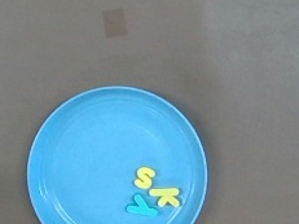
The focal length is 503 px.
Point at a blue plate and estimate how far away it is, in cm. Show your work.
Position in the image: (90, 206)
Endpoints: (27, 176), (207, 176)
Apparent size = 207 - 27 = 180 px
Actual size ≈ 19.7 cm
Distance = focal length * actual size / apparent size = 503 * 19.7 / 180 = 55.1 cm
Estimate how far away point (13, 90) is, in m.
0.567
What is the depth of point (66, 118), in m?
0.555
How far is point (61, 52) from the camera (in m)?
0.562
